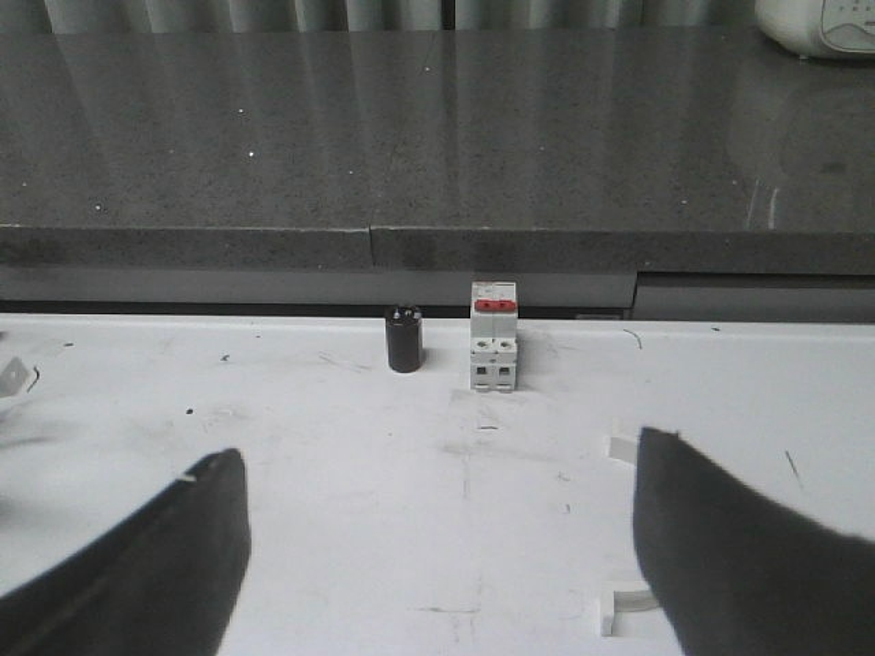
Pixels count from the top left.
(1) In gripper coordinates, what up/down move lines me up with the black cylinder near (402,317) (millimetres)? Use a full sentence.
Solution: The TCP, moving up or down in the gripper's own frame to center on the black cylinder near (402,317), needs to go 118 millimetres down.
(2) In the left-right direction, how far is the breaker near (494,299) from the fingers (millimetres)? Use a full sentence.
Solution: The TCP must translate sideways to align with the breaker near (494,299), by 40 millimetres right.
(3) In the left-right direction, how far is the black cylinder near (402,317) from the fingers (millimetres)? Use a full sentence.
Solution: The TCP must translate sideways to align with the black cylinder near (402,317), by 30 millimetres left.
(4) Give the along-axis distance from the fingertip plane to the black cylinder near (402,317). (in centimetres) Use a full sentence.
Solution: Only counting the approach direction, the black cylinder near (402,317) is forward of the fingertip plane by 39.5 centimetres.
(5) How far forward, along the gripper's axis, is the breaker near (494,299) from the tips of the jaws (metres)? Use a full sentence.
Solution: Looking down the gripper's axis, the fingertips are behind the breaker near (494,299) by 0.380 metres.
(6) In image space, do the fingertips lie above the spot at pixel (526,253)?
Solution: No.
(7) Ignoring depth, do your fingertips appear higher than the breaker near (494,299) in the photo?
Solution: No.
